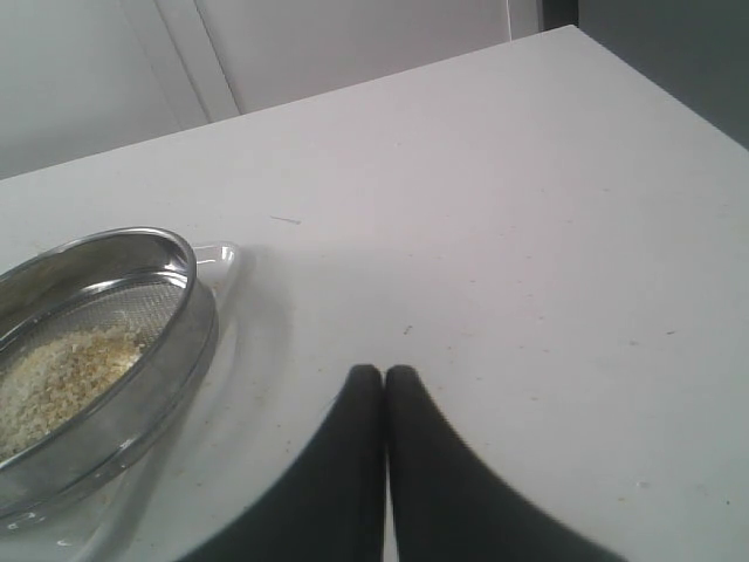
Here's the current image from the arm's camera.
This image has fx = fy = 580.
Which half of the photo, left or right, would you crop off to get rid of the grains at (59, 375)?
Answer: left
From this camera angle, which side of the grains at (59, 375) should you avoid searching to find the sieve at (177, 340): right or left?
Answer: left
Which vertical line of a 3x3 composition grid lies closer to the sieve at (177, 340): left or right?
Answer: left
